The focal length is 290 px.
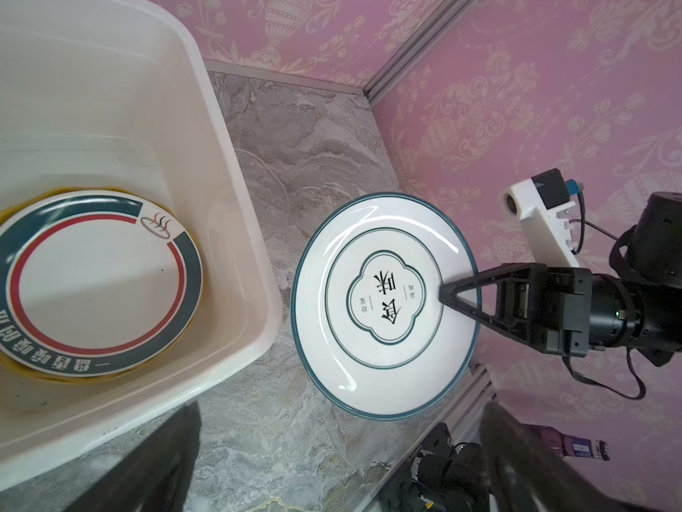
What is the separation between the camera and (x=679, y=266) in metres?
0.223

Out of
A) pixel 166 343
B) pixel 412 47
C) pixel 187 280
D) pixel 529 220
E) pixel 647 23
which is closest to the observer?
pixel 529 220

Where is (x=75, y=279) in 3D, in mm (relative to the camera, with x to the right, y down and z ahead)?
(-268, 22, 295)

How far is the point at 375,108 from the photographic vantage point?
81.9cm

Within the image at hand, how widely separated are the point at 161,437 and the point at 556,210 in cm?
30.9

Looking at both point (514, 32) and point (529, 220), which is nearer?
point (529, 220)

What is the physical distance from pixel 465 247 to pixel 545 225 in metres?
0.067

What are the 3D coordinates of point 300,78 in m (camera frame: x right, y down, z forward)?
(-0.089, -0.361, 0.634)

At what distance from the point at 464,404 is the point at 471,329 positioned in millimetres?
469

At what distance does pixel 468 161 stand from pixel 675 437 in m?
0.597

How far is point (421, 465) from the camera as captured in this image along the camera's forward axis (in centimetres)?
51.0

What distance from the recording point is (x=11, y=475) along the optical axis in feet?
0.519

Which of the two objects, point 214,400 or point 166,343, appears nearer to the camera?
point 166,343

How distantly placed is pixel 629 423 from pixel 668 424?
0.053 metres

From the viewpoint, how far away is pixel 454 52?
0.642 m

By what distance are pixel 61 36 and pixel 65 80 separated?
0.163ft

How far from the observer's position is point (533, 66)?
549mm

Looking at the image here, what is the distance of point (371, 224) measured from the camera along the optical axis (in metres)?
0.259

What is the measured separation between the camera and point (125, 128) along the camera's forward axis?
1.240 feet

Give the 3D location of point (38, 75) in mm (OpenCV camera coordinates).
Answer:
(-288, -160, 276)

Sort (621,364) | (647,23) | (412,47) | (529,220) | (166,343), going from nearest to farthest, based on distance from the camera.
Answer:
(529,220), (166,343), (647,23), (621,364), (412,47)

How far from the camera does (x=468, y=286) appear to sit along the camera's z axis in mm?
271
